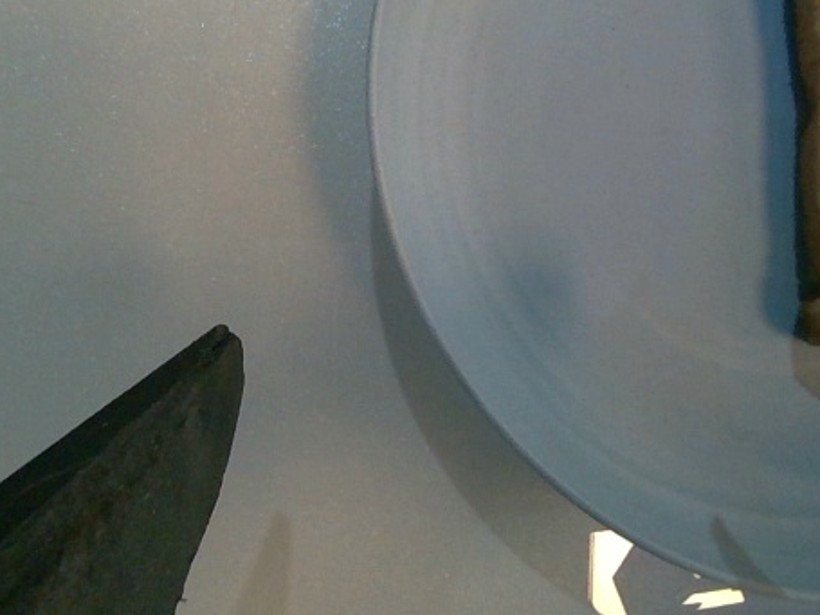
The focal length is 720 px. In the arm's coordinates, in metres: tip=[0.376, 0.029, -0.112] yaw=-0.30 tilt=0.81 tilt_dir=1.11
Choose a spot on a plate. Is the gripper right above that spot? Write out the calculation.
Plate: at (584, 105)
Going straight down, the gripper lands at: (476, 372)
Offset right in the image ~ 0.027 m
Offset up in the image ~ 0.064 m
Image right, in the arm's axes = (cos(yaw), sin(yaw)) = (cos(-0.30), sin(-0.30)) = (0.955, -0.296)
Image up, in the arm's axes = (-sin(yaw), cos(yaw)) = (0.296, 0.955)
Move = offset right * image right + offset up * image up = 0.027 * (0.955, -0.296) + 0.064 * (0.296, 0.955) = (0.045, 0.053) m
New position = tip + move = (0.376, 0.029) + (0.045, 0.053) = (0.421, 0.082) m
Length of the move = sqrt(0.045**2 + 0.053**2) = 0.070 m
Lined up (within 0.02 m)? 0.070 >= 0.02, so no
